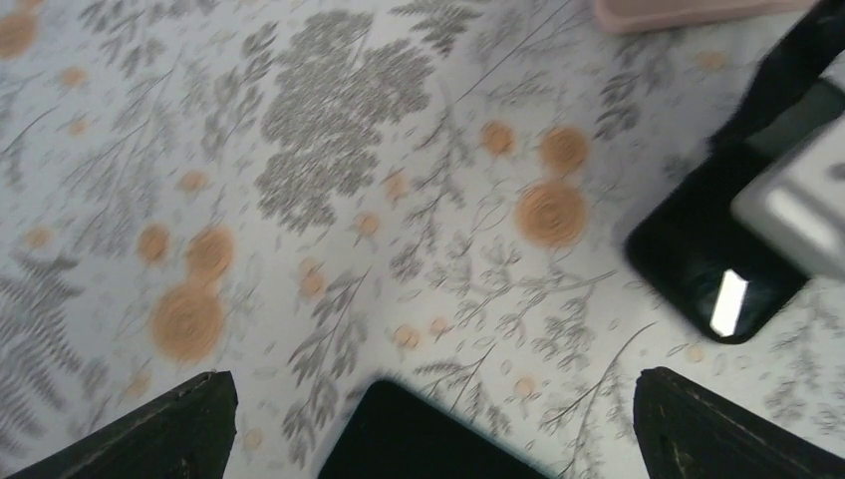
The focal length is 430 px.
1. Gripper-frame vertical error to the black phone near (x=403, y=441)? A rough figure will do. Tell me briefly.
Moving 4 inches down aligns it.
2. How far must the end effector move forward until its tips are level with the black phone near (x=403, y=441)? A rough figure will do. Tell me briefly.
It's 3 inches.
